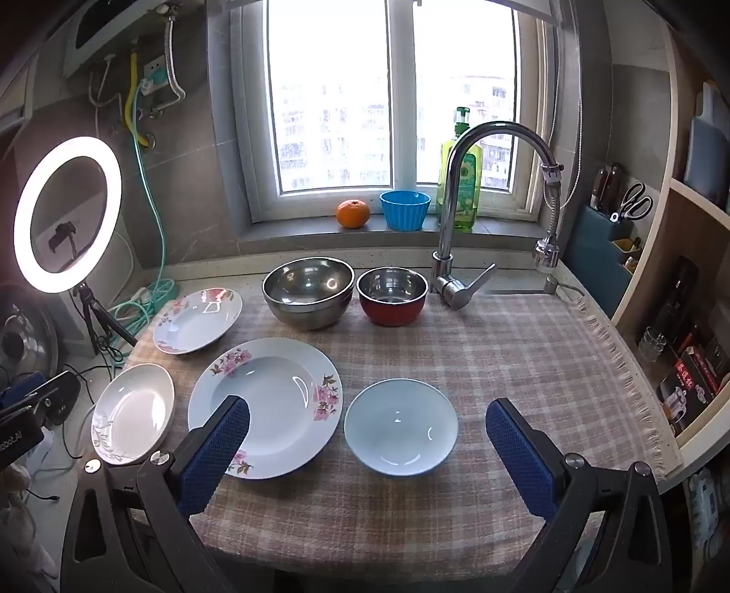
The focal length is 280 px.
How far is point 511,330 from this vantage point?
43.0 centimetres

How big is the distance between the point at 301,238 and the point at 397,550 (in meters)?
0.60

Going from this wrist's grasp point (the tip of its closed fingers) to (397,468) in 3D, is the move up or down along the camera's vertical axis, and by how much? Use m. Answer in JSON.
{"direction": "down", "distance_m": 0.110}

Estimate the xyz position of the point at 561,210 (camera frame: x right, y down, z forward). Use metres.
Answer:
(0.489, -0.267, 0.547)

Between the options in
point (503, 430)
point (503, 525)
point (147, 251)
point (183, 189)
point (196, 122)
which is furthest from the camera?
point (147, 251)

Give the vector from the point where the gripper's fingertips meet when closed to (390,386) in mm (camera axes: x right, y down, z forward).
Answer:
(25, 39, 169)

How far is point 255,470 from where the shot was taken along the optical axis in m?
0.25

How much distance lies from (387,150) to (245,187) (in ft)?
1.22

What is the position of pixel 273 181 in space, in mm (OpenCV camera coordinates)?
(-236, -345, 632)

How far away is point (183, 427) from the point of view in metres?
0.30

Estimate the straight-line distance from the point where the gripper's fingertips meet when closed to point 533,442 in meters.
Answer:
0.08

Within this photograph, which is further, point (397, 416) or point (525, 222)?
point (525, 222)

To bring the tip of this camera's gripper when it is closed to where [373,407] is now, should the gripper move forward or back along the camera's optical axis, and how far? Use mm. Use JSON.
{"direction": "forward", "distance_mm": 161}

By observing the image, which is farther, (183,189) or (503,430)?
(183,189)

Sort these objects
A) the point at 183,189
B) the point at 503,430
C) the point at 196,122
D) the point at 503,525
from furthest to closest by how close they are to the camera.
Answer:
the point at 183,189 > the point at 196,122 > the point at 503,525 > the point at 503,430

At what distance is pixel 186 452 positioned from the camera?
0.07 m

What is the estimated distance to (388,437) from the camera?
27.9cm

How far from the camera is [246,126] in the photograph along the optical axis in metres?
0.52

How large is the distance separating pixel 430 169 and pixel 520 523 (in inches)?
29.17

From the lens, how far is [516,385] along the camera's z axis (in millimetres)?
349

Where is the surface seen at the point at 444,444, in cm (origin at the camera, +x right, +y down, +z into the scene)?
(7.6, 12.4, 24.9)

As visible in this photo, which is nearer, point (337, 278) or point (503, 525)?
point (503, 525)

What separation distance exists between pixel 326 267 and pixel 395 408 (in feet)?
0.91

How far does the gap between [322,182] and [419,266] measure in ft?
1.09

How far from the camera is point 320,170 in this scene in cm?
64.5

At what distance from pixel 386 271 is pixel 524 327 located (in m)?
0.26

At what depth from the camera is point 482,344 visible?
409 millimetres
